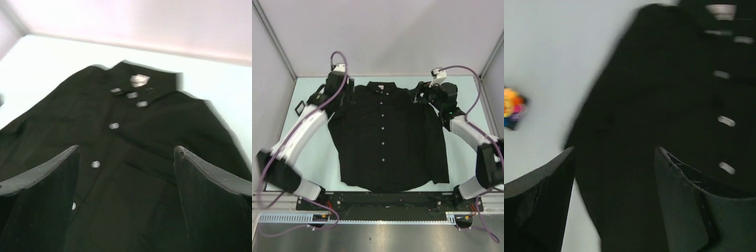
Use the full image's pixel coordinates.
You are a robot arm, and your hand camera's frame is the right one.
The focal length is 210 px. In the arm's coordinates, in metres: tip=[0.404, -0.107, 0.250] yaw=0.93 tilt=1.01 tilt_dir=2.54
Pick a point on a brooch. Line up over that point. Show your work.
Brooch: pixel (505, 103)
Spot straight below the gripper: (623, 152)
Error right in the picture ~ -0.214 m
Error up in the picture ~ 0.090 m
Picture right, in the arm's axes = (cos(yaw), sin(yaw)) = (cos(0.93), sin(0.93)) = (0.598, 0.802)
Picture up, in the arm's axes = (-sin(yaw), cos(yaw)) = (-0.802, 0.598)
Move = error right * picture right + error up * picture up = -0.214 * (0.598, 0.802) + 0.090 * (-0.802, 0.598) = (-0.200, -0.118) m
New position = tip + move = (0.404, -0.107) + (-0.200, -0.118) = (0.204, -0.225) m
Distance to move = sqrt((-0.200)**2 + (-0.118)**2) = 0.232 m
Lined up to begin with (within 0.02 m)? 0.232 >= 0.02, so no
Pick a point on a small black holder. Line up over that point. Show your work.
Small black holder: pixel (514, 119)
Spot straight below the gripper: (623, 152)
Error right in the picture ~ -0.205 m
Error up in the picture ~ 0.063 m
Picture right, in the arm's axes = (cos(yaw), sin(yaw)) = (cos(0.93), sin(0.93)) = (0.598, 0.802)
Picture up, in the arm's axes = (-sin(yaw), cos(yaw)) = (-0.802, 0.598)
Move = error right * picture right + error up * picture up = -0.205 * (0.598, 0.802) + 0.063 * (-0.802, 0.598) = (-0.173, -0.127) m
New position = tip + move = (0.404, -0.107) + (-0.173, -0.127) = (0.231, -0.234) m
Distance to move = sqrt((-0.173)**2 + (-0.127)**2) = 0.215 m
Lined up to begin with (within 0.02 m)? 0.215 >= 0.02, so no
